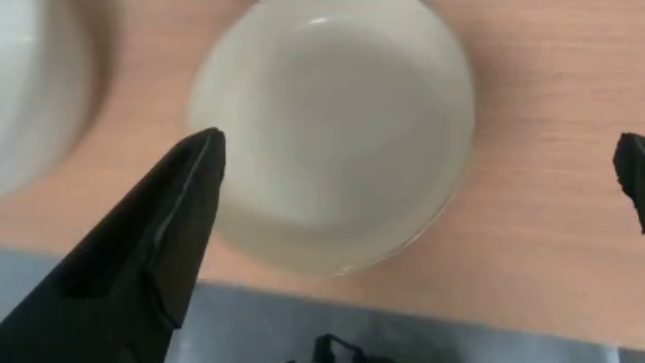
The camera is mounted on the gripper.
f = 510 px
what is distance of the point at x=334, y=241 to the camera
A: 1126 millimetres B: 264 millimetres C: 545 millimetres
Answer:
B: 264 millimetres
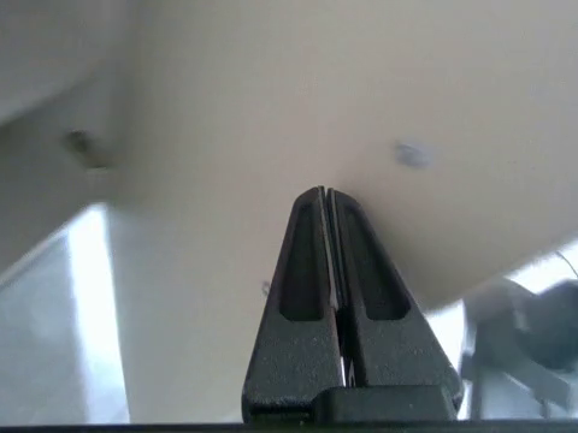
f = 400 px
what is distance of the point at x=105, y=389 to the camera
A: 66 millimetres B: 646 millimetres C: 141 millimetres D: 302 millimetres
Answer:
B: 646 millimetres
